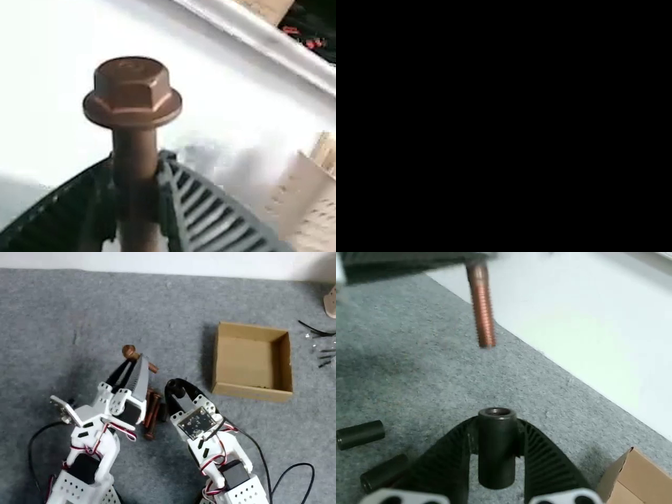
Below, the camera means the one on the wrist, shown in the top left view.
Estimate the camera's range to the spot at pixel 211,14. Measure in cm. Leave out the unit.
51.7
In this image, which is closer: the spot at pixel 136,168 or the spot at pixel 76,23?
spot at pixel 136,168
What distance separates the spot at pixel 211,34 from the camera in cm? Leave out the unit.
55.0
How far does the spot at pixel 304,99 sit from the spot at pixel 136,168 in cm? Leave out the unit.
58.3
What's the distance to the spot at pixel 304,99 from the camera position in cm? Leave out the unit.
66.6
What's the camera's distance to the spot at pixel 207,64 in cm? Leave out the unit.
56.8
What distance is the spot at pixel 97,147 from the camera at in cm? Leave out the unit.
54.7
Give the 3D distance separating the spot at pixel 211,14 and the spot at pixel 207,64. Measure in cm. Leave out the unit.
6.8
